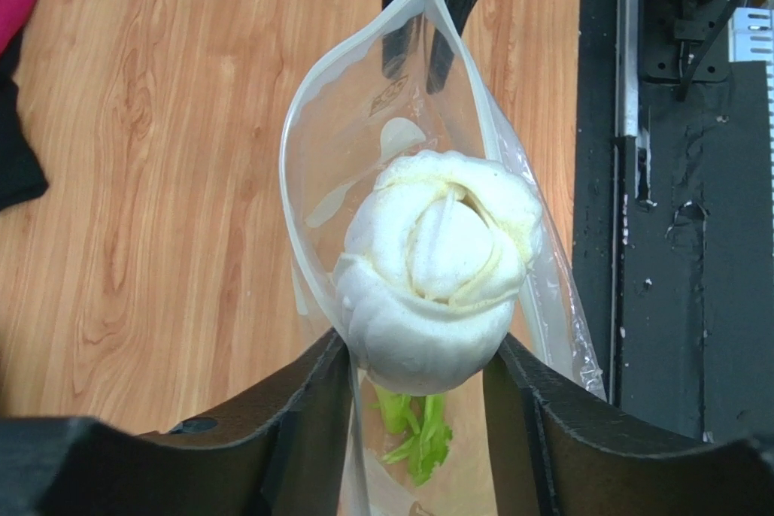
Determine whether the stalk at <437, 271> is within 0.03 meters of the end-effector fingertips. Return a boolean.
false
